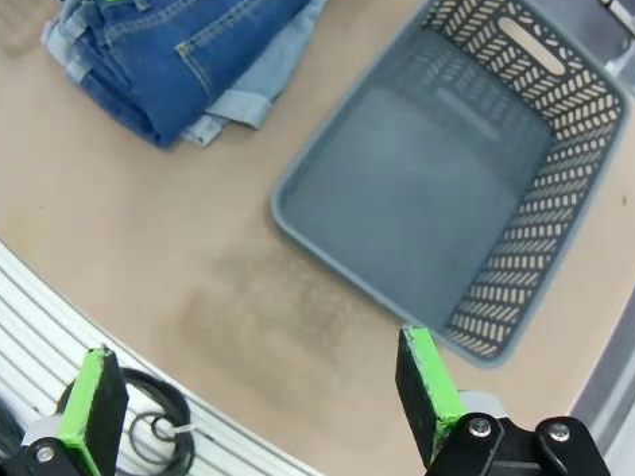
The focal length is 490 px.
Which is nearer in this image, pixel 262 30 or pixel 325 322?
pixel 262 30

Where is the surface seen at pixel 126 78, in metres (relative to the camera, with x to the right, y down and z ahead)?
(-0.170, -0.138, 0.394)

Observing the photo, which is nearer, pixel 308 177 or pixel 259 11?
pixel 259 11

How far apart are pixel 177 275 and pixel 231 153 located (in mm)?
126

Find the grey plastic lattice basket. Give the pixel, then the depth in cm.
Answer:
(556, 204), 42.2 cm

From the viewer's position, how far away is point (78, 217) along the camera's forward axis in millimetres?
433

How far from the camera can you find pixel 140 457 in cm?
55.2

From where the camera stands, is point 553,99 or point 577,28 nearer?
point 553,99

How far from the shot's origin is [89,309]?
429 millimetres

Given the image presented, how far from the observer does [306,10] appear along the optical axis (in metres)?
0.454

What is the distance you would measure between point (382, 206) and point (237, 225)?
0.140m

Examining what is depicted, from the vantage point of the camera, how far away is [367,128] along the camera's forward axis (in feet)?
1.565

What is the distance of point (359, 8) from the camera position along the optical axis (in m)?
0.488

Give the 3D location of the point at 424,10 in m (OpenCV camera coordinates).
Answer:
(0.088, -0.193, 0.376)

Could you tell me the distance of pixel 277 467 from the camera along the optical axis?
1.905 feet

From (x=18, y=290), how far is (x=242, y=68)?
1.334ft

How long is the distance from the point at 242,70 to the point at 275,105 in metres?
0.056

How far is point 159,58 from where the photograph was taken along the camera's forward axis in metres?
0.390
